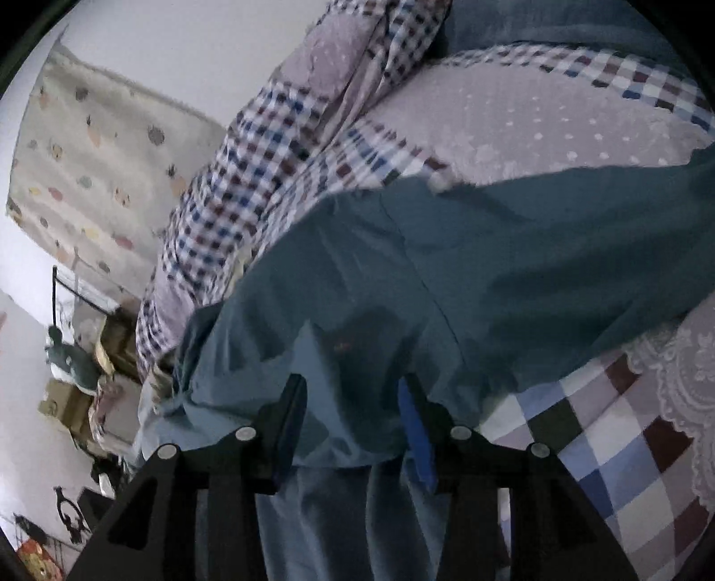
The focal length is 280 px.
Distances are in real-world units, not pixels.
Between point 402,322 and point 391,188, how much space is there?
5.76 inches

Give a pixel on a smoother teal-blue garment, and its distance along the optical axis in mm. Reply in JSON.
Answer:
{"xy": [446, 268], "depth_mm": 176}

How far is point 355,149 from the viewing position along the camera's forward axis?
449 mm

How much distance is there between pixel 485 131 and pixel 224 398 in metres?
0.377

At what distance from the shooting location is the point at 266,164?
55.9cm

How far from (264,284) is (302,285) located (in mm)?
52

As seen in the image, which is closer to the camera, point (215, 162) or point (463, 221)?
point (463, 221)

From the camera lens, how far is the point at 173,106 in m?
0.694

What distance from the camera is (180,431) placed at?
0.277 m

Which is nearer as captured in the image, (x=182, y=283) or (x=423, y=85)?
(x=423, y=85)

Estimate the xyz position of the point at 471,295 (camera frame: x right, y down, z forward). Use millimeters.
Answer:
(71, -9, 155)

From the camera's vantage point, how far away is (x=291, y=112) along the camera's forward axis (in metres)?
0.489

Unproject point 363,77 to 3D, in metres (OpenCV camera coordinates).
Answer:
(0.023, -0.515, 0.450)

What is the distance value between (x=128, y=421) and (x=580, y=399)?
64.71 inches

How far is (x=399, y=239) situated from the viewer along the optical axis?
20.9 cm

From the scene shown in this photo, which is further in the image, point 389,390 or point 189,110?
point 189,110

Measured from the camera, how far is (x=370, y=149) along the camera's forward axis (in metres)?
0.386

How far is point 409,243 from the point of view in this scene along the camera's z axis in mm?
202

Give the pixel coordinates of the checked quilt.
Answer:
[626,446]
